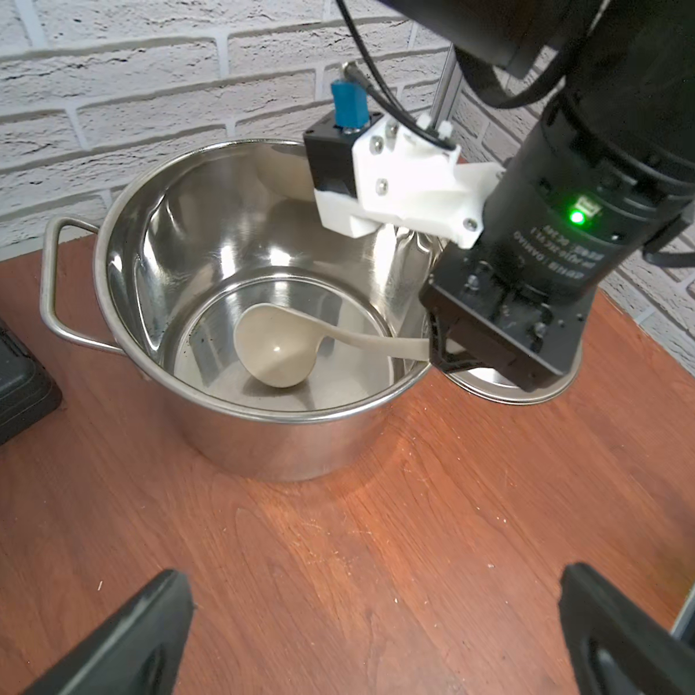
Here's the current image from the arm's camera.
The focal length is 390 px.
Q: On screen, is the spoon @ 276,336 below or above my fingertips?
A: Above
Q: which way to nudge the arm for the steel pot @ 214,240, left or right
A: Left
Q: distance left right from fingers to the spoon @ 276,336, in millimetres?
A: Left: 111 millimetres
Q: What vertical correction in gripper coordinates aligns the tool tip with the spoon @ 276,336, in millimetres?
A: Down: 87 millimetres
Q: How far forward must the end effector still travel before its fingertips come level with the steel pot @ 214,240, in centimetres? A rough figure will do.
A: Roughly 34 centimetres
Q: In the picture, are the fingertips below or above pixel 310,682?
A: Above
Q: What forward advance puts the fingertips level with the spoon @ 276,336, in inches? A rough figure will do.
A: Roughly 13 inches
